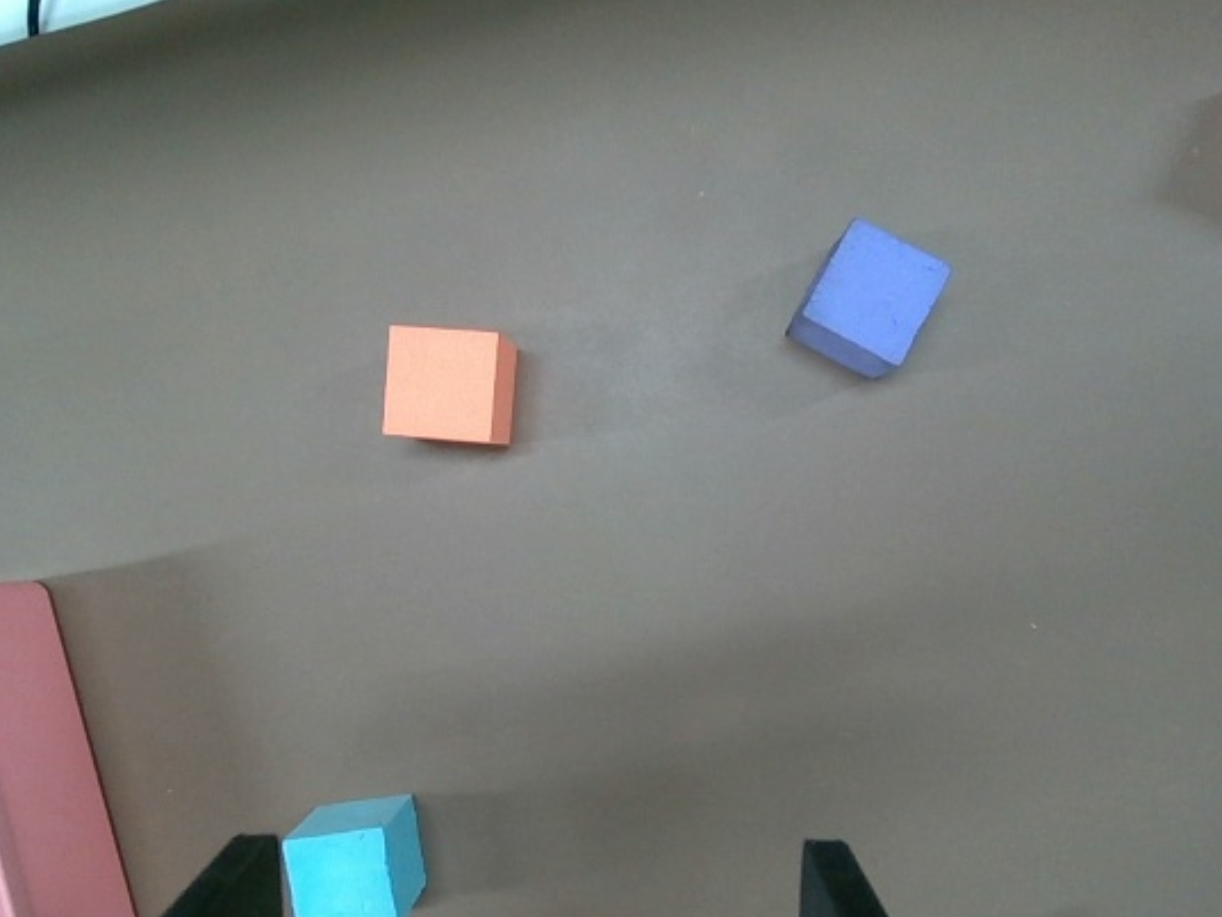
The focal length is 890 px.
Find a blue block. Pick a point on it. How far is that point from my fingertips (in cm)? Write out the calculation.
Where the fingertips would meet: at (545, 859), depth ≈ 16.4 cm
Blue block: at (874, 290), depth ≈ 46.3 cm
Forward = object depth − fingertip depth = 46.3 − 16.4 = 29.9 cm
Right of the fingertips ≈ 15.4 cm
Down from the fingertips ≈ -18.6 cm
Total distance = √(forward² + right² + down²) = √(29.9² + 15.4² + (-18.6)²) = 38.4 cm
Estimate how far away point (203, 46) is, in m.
0.540
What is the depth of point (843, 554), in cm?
53.1
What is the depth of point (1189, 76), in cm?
50.4
